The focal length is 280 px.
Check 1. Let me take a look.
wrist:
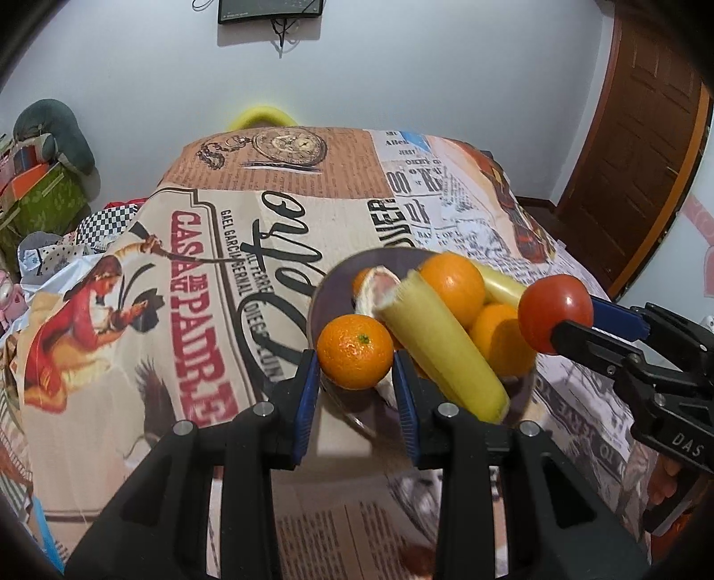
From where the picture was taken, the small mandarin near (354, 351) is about 109mm away.
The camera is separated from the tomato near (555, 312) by 112mm.
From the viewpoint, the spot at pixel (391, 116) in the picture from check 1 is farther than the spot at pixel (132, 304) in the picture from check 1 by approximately 911mm.
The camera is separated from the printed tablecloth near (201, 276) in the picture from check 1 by 232mm.
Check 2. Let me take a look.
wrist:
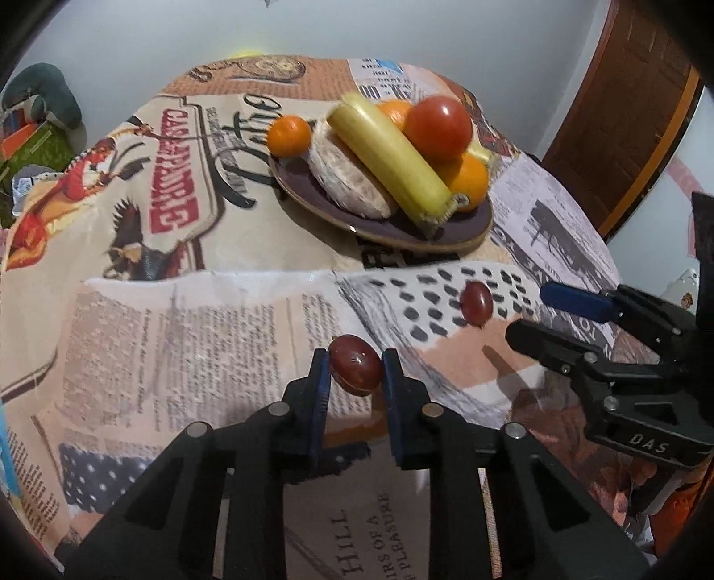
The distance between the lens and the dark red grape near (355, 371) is 113mm.
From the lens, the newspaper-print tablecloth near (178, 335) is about 123mm away.
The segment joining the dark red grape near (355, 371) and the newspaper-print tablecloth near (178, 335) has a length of 96mm.
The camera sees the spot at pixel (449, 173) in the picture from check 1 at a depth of 412mm.
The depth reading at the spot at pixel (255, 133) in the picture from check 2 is 253mm.
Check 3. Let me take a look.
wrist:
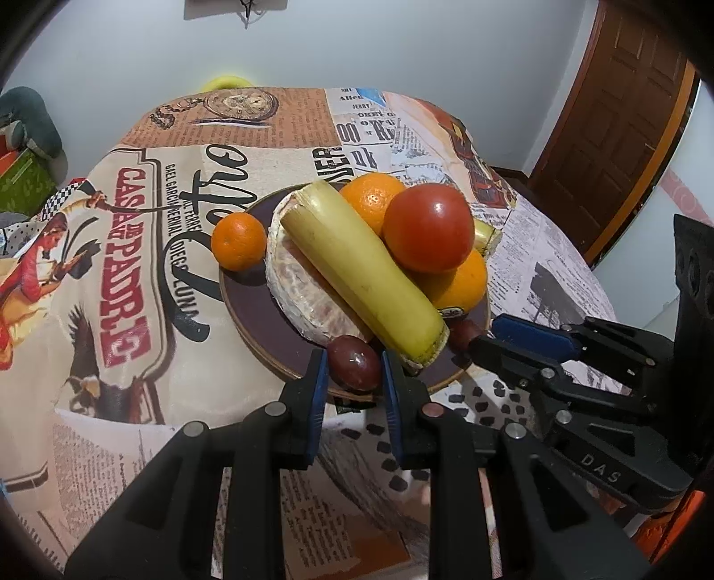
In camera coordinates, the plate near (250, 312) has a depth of 140mm.
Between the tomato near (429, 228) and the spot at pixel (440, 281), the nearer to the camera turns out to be the tomato near (429, 228).
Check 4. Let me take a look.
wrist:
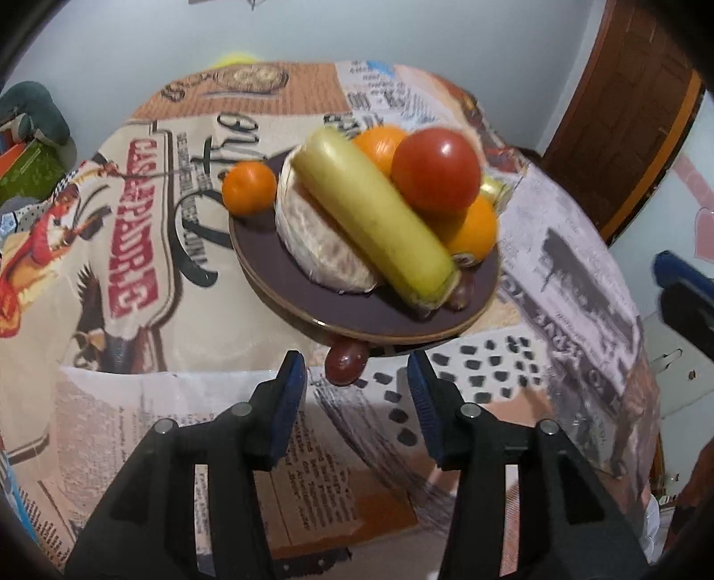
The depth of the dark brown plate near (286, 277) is 140mm.
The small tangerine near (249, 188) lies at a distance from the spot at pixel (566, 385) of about 254mm.
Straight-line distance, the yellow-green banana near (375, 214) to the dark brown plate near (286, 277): 56mm.
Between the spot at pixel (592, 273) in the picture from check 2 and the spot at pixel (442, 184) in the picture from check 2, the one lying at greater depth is the spot at pixel (592, 273) in the picture from check 2.
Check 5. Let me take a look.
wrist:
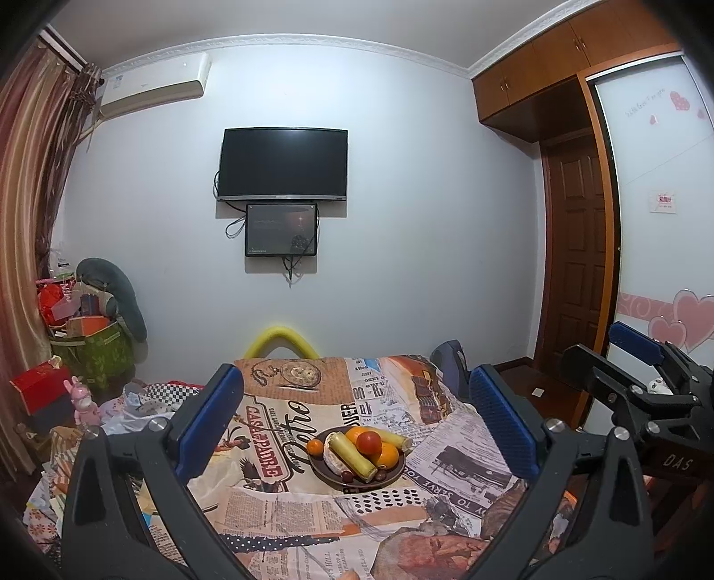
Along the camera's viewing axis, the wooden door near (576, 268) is 1603mm out.
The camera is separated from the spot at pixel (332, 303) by 1598mm.
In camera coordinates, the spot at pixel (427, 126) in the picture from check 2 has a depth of 146mm.
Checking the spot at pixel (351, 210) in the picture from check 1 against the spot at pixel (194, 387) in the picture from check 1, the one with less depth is the spot at pixel (194, 387) in the picture from check 1.
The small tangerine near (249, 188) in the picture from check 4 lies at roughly 136mm from the camera.
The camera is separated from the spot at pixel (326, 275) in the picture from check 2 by 161mm.
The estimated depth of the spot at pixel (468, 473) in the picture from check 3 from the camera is 50mm.
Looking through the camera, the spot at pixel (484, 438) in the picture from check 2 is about 65mm away.
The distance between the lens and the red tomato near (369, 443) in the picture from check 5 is 430mm.
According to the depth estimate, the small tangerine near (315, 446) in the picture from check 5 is 455mm from the camera.
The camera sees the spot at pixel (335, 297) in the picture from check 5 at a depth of 1599mm.
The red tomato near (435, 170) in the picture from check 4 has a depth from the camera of 112mm.
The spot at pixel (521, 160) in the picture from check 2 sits 322mm from the camera.
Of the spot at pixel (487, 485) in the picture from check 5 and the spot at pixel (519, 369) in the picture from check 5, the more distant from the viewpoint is the spot at pixel (519, 369) in the picture from check 5.
